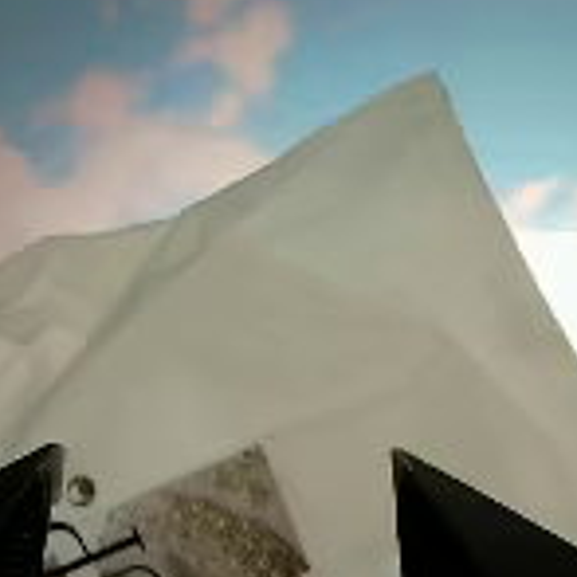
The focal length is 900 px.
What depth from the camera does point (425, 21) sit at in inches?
19.51

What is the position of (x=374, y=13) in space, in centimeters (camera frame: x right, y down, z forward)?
(4.5, -14.6, 49.9)

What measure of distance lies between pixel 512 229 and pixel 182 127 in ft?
0.60

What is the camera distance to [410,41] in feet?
1.63

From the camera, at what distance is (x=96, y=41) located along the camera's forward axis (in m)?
0.52

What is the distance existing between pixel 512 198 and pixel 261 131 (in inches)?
5.31

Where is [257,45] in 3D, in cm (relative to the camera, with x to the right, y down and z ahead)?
(-1.8, -13.3, 50.5)

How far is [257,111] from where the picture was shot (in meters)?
0.49

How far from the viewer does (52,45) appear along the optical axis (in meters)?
0.52

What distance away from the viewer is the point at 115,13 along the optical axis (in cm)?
51.8

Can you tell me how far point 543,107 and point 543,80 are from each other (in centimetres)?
1.5

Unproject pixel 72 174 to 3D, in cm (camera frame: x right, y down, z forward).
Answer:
(-12.0, -6.3, 49.9)

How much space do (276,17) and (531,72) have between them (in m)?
0.14

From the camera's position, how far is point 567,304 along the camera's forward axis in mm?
443

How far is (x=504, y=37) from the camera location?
0.49 m

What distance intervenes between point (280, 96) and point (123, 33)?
9.9 cm

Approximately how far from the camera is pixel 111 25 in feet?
1.70
